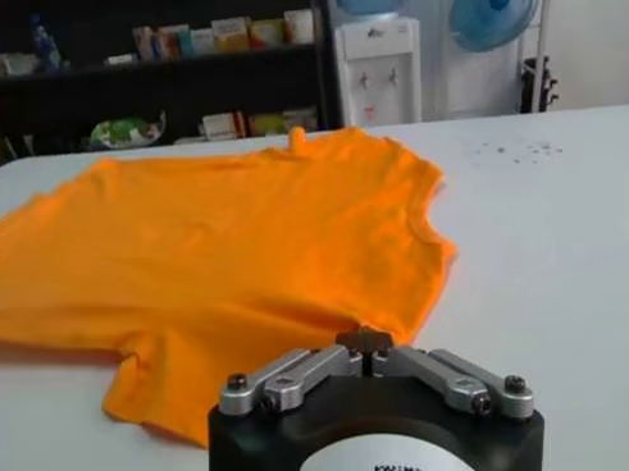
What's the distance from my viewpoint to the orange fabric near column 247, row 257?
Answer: 0.403 m
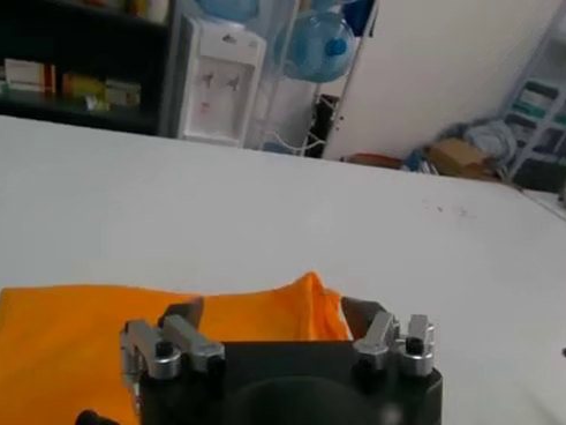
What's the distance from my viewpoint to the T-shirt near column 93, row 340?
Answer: 0.267 m
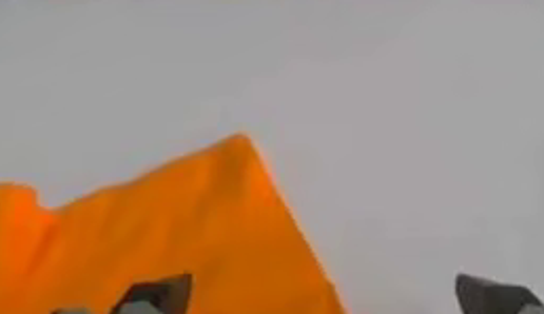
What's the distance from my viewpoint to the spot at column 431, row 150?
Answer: 0.308 m
